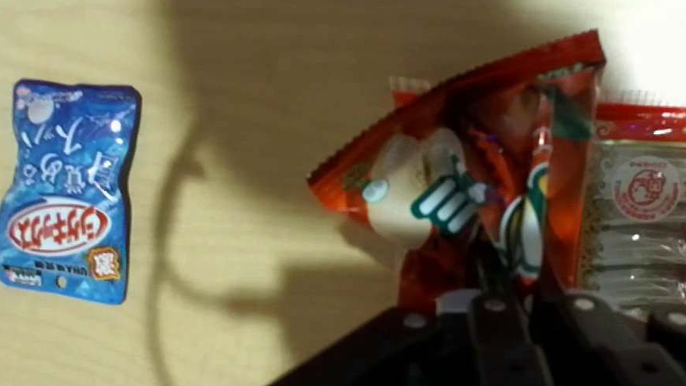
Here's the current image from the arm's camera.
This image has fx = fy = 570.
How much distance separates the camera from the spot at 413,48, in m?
0.283 m
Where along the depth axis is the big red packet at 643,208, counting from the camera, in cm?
22.2 cm
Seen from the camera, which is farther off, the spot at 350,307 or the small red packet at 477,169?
The spot at 350,307
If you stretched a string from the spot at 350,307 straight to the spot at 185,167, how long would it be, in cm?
11.8 cm
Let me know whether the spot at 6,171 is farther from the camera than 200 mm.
Yes
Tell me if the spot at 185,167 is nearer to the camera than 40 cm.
Yes
